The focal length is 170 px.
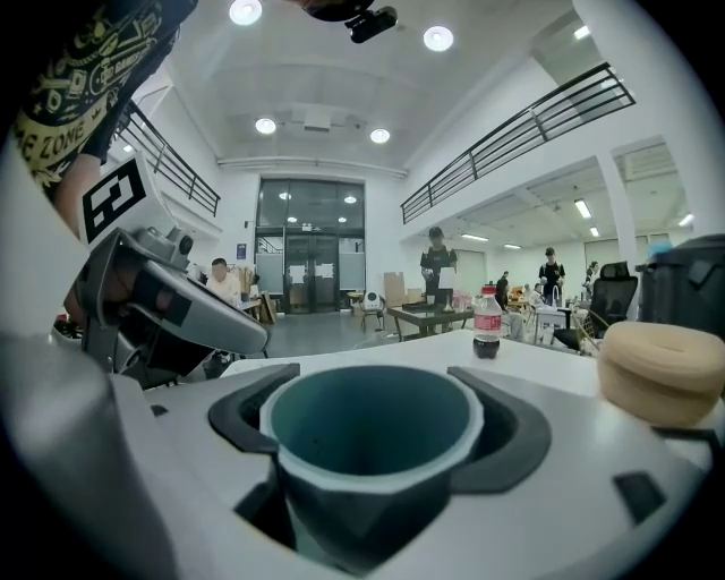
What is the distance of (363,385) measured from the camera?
9.8cm

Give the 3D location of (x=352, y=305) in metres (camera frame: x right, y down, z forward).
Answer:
(-0.457, 0.548, 5.206)

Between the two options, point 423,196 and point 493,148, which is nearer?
point 493,148

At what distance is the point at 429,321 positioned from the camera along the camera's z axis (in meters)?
1.22

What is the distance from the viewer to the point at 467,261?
5628 mm

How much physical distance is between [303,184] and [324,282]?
11.348 feet

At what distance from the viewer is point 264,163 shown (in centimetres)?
418.7

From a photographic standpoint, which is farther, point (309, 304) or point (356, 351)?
point (309, 304)

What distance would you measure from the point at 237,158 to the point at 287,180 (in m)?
1.80

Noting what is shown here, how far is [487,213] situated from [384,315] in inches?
123.04

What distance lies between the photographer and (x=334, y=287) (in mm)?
5493

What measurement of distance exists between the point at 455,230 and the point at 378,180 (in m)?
3.24

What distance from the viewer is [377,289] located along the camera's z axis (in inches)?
221.42

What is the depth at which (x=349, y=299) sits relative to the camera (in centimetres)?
563.7

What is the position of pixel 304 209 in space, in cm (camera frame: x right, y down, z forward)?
(-208.3, -257.5, 511.8)

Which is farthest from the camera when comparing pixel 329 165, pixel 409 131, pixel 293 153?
pixel 329 165

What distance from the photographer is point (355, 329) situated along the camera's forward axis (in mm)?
3474

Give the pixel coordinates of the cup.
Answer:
(368, 476)
